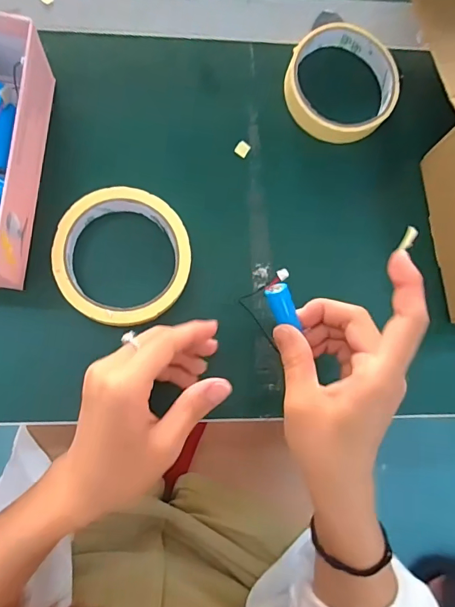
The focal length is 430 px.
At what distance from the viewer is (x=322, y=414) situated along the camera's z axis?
239mm

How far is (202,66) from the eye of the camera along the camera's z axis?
1.119ft

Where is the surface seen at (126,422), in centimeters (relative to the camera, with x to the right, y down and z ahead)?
(-5.5, 6.5, 22.4)

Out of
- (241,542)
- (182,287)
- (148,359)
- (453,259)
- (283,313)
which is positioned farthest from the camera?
(241,542)

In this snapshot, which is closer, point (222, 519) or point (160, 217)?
point (160, 217)

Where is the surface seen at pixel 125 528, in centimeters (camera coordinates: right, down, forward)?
(-10.2, 22.5, 40.9)

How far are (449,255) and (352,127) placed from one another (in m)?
0.119

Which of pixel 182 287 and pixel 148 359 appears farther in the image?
pixel 182 287

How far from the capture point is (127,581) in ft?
1.126

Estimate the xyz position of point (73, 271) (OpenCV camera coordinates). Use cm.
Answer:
(-11.1, -2.2, 30.2)

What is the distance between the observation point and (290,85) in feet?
1.110

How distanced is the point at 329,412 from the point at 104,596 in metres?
0.258

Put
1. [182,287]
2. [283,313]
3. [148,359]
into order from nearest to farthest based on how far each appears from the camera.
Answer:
1. [148,359]
2. [283,313]
3. [182,287]

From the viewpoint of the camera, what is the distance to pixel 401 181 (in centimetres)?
34.8

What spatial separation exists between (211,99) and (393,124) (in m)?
0.144

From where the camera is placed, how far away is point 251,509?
44.4 centimetres

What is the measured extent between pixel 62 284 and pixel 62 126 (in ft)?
0.415

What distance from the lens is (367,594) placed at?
0.927 feet

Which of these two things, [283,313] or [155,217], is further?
[155,217]

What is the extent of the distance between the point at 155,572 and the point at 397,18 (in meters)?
0.494

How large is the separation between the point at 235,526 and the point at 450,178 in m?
0.370

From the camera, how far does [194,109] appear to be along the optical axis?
1.105 ft

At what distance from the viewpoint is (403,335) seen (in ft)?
0.755
